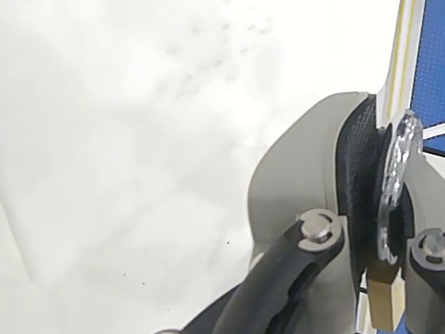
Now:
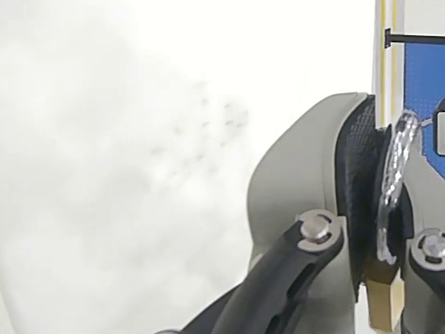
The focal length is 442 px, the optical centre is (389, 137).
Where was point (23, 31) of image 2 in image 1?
out of view
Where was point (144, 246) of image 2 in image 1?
[154, 154]
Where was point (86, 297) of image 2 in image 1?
[91, 203]
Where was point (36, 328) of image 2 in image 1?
[36, 232]
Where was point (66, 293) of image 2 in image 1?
[69, 197]
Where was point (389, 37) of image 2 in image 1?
out of view
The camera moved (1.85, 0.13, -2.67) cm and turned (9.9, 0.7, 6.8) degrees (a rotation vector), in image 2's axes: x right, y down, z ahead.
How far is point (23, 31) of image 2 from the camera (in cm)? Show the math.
Match in image 1: out of view, so can't triangulate
Depth ≈ 19.1 cm
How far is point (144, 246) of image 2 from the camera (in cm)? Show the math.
Match in image 1: (154, 154)
Lens distortion: too large to triangulate
Depth ≈ 28.4 cm
